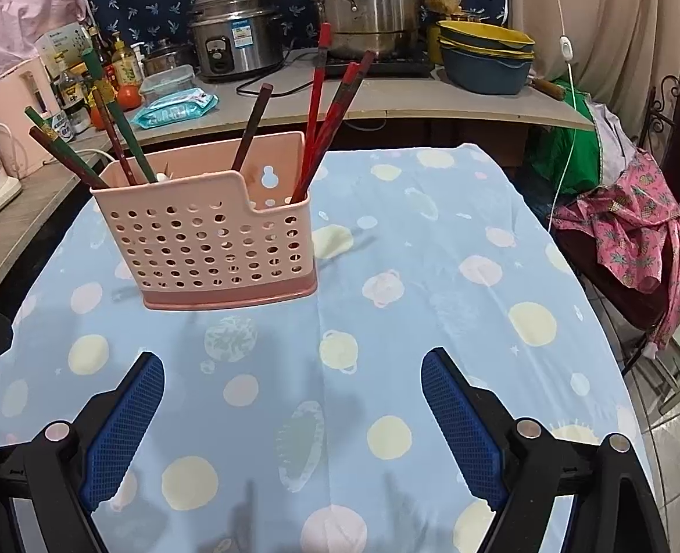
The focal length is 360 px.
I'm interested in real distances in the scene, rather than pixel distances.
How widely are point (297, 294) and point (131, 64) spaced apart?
1036 mm

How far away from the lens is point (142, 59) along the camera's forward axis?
35.61 inches

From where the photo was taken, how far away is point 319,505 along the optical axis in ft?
0.721

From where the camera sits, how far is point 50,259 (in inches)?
15.80

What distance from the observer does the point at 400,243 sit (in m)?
0.400

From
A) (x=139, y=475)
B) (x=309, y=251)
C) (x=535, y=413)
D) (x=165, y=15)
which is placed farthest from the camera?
(x=165, y=15)

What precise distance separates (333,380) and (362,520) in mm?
119

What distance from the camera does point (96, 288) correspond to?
36.0 centimetres

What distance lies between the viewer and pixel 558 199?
2.744 ft

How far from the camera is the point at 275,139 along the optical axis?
0.298 m

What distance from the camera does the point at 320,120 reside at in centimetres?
63.2

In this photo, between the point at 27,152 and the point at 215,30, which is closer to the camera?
the point at 27,152

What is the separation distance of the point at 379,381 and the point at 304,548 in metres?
0.147

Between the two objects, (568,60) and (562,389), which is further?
(568,60)

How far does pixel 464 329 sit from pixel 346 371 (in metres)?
0.115

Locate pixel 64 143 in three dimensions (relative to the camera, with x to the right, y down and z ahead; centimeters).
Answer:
(-21.7, -10.5, 21.0)

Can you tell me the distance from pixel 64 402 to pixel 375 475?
294mm

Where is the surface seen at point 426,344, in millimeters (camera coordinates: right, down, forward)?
(77, 60, 310)

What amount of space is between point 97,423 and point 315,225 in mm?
374

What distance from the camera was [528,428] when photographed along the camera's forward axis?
0.248 feet

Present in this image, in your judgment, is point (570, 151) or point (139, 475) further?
point (570, 151)

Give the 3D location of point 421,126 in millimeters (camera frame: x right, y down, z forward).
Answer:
(189, -331, 747)

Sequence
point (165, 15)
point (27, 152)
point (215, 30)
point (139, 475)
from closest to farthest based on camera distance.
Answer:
1. point (139, 475)
2. point (27, 152)
3. point (215, 30)
4. point (165, 15)
